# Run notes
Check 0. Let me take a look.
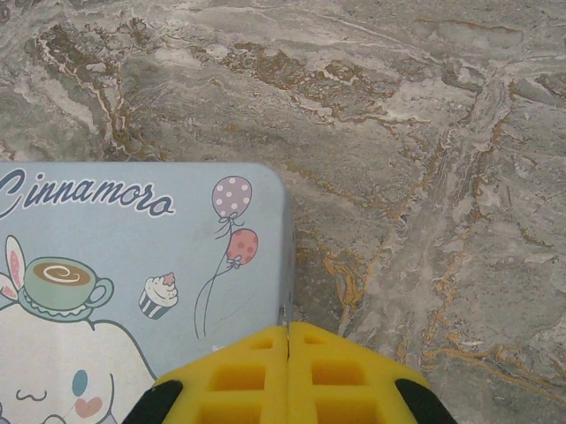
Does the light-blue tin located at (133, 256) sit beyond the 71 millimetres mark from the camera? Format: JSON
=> {"estimate": true}
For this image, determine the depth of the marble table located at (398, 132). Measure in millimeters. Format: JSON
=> {"estimate_mm": 212}
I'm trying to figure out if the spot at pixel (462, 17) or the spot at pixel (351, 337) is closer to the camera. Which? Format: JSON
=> {"estimate": "spot at pixel (351, 337)"}
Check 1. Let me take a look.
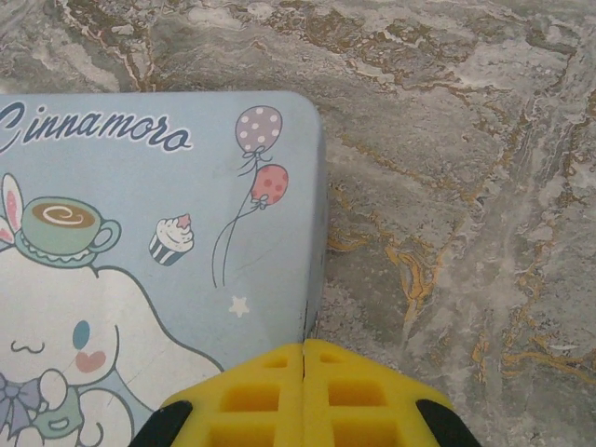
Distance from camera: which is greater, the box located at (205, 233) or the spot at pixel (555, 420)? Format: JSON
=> {"estimate": "spot at pixel (555, 420)"}
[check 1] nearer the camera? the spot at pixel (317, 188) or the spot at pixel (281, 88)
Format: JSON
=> {"estimate": "spot at pixel (317, 188)"}
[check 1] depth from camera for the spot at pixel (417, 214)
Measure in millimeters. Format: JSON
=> {"estimate_mm": 179}
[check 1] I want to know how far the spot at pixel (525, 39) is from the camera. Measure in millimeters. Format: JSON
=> {"estimate_mm": 196}
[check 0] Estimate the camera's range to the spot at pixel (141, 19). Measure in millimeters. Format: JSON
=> {"estimate_mm": 267}
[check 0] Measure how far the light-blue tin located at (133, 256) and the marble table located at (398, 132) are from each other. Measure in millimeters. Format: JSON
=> {"estimate_mm": 169}
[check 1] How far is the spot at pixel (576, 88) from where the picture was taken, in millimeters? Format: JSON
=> {"estimate_mm": 184}
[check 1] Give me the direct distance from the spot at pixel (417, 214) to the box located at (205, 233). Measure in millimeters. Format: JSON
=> {"estimate_mm": 111}
